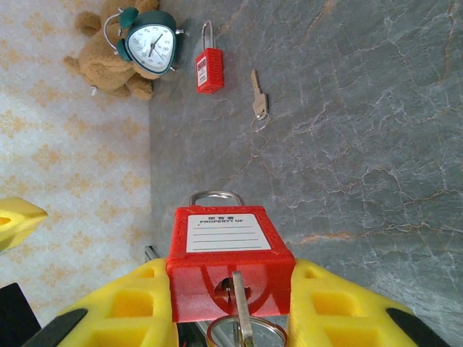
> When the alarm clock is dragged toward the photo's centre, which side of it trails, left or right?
left
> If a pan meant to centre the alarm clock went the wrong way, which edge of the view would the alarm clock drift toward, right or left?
left
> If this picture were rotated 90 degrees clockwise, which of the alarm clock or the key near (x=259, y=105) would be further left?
the key
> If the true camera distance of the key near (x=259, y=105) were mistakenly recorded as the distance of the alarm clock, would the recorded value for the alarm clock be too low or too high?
too low
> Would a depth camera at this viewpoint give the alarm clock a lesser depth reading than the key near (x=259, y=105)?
no
